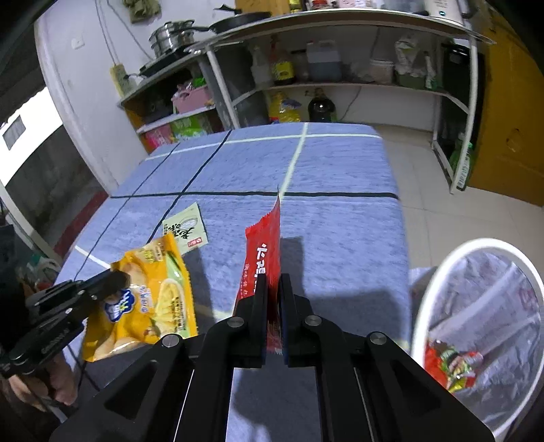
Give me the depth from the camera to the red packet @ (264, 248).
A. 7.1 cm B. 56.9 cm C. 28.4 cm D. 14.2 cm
D
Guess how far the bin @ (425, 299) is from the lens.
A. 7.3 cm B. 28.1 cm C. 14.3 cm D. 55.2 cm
C
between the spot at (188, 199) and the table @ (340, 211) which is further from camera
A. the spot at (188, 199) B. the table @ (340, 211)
A
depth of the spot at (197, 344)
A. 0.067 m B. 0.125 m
A
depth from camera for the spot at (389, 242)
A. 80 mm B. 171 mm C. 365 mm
B
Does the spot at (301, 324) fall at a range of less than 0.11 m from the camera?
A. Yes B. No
A
